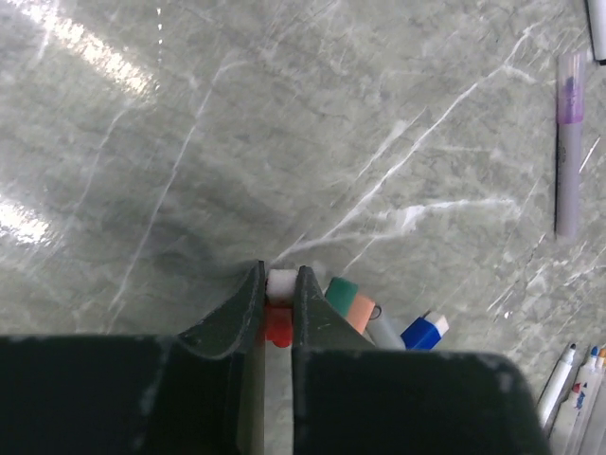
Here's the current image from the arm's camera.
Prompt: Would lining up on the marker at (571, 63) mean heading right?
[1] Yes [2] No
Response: [1] Yes

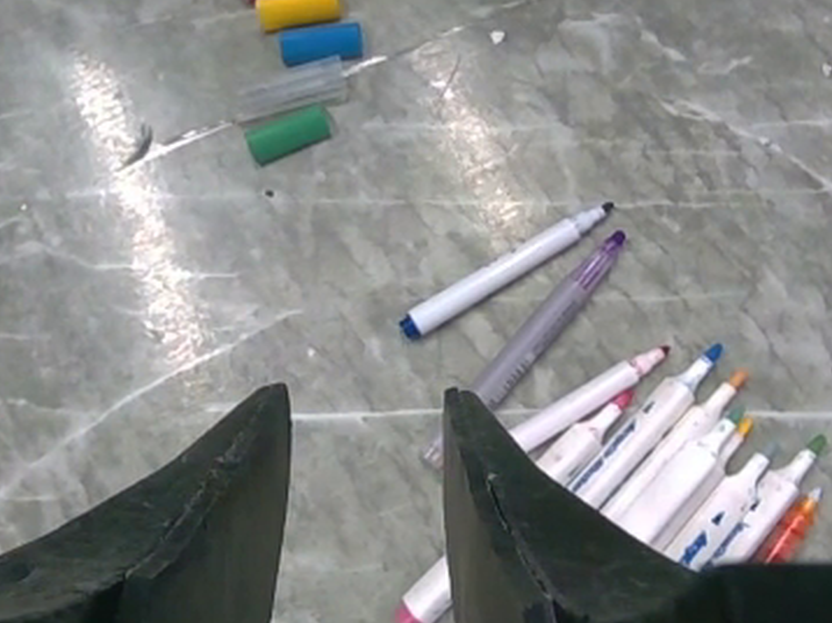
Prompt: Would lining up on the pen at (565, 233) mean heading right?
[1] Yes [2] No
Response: [1] Yes

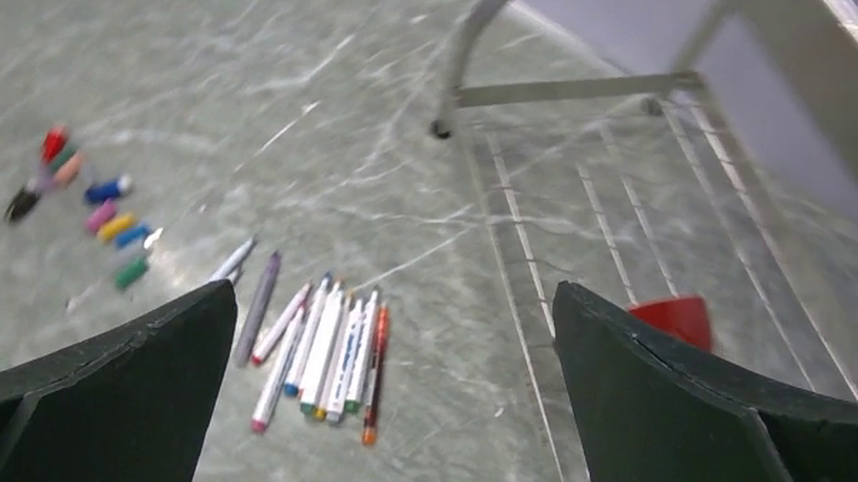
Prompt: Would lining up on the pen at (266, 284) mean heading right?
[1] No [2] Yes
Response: [1] No

